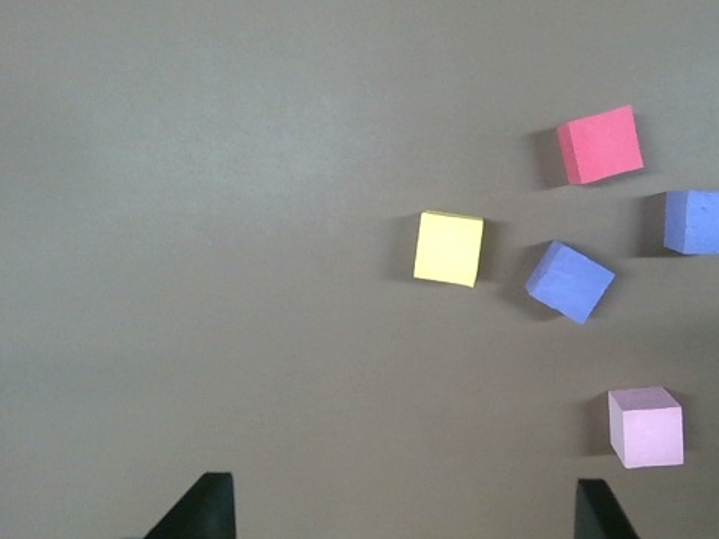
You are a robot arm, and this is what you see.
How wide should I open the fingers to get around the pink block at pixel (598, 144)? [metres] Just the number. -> 0.070
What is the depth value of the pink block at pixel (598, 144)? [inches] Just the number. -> 21.3
